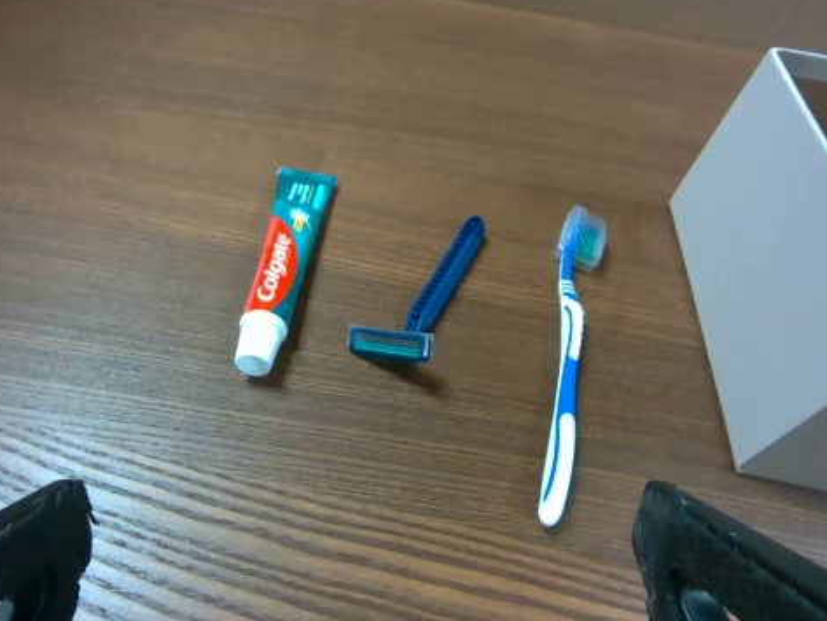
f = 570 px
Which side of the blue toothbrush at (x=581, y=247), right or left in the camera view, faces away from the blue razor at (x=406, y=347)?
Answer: right
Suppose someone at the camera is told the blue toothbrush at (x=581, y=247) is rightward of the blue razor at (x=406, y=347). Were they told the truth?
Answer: yes
